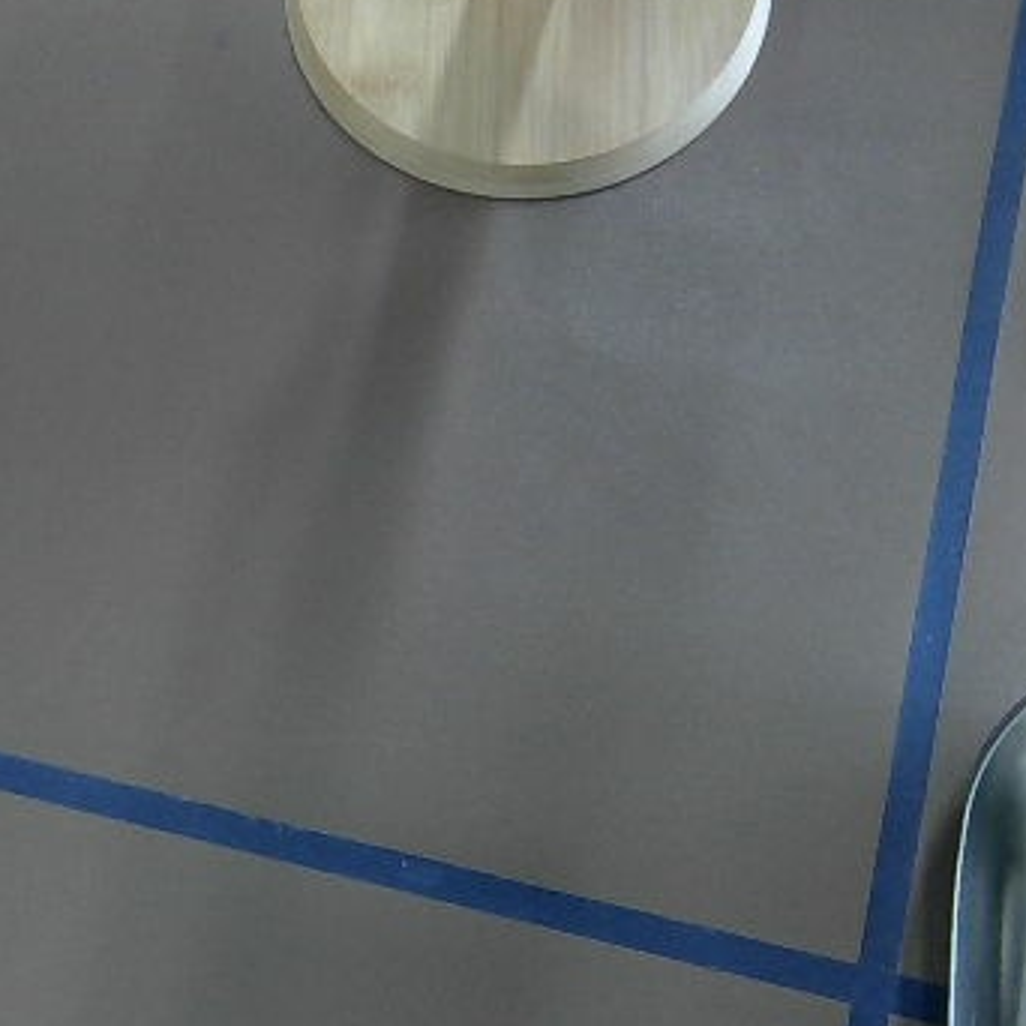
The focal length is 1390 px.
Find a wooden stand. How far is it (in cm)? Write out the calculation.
Location: (526, 13)
Opposite edges: (289, 16), (766, 16)
Span in the image = 766 − 289 = 477 px
True span ≈ 14.7 cm
Distance = focal length × true span ÷ span in the image = 1390 × 14.7 ÷ 477 = 42.8 cm
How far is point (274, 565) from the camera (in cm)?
39.7
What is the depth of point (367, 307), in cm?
41.6
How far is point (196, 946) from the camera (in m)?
0.372
